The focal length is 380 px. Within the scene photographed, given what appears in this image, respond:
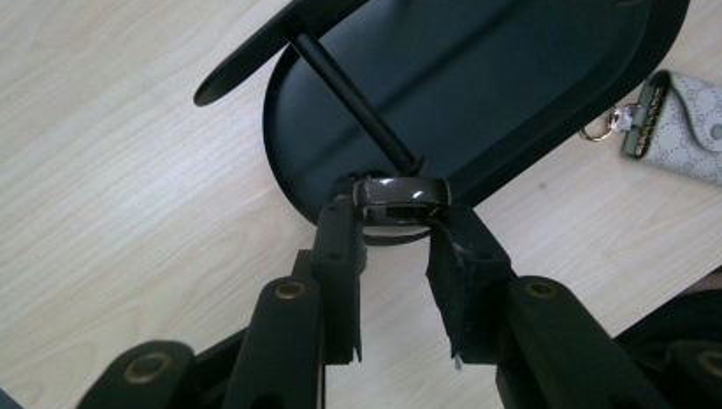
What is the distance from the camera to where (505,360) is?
7.4 centimetres

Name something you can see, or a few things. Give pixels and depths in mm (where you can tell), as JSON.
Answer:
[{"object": "black oval tray", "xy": [515, 74], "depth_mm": 264}, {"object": "hook stand", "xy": [355, 100]}]

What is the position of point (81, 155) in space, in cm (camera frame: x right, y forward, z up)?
(-18.1, 24.4, 3.2)

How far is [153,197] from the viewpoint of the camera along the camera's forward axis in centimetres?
25.4

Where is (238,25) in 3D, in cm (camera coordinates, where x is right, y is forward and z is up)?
(-7.8, 23.9, 11.3)

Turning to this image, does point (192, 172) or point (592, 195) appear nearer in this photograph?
point (192, 172)

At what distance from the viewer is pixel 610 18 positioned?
26.4cm

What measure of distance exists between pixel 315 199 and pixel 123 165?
127 millimetres

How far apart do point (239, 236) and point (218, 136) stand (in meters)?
0.07

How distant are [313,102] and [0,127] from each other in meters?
0.20

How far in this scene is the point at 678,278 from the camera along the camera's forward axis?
31.4cm

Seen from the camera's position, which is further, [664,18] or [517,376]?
[664,18]

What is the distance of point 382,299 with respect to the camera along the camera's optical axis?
0.29 meters

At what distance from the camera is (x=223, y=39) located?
0.786 ft

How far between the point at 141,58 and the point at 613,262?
0.37 m

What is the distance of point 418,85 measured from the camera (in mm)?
258

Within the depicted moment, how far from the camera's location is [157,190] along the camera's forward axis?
254 mm

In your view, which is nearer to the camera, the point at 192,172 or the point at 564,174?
the point at 192,172
